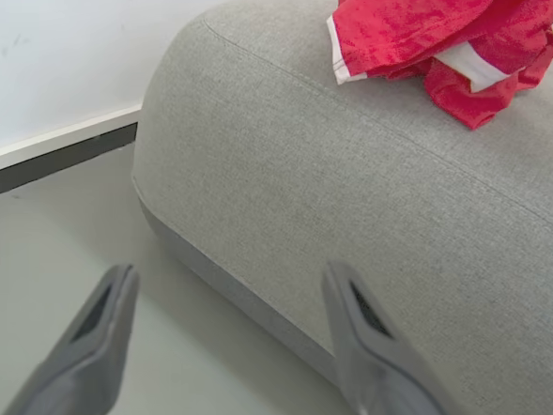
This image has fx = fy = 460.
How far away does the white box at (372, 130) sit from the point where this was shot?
I can't see the white box here.
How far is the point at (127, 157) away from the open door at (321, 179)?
I don't see any open door in this image.
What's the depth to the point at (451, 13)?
348 millimetres
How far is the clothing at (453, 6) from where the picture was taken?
347 millimetres
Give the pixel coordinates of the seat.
(464, 192)
